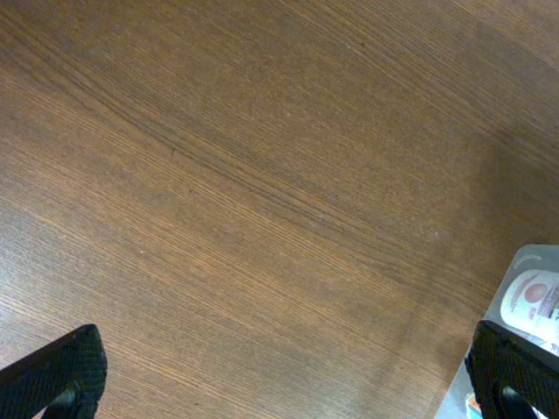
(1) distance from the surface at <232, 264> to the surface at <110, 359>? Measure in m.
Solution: The distance is about 0.133 m.
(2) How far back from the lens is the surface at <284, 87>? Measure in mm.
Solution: Roughly 356 mm from the viewpoint.
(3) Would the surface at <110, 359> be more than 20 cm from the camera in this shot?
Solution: yes
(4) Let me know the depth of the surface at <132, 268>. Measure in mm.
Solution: It's 337 mm away.
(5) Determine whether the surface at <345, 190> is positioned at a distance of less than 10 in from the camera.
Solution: no
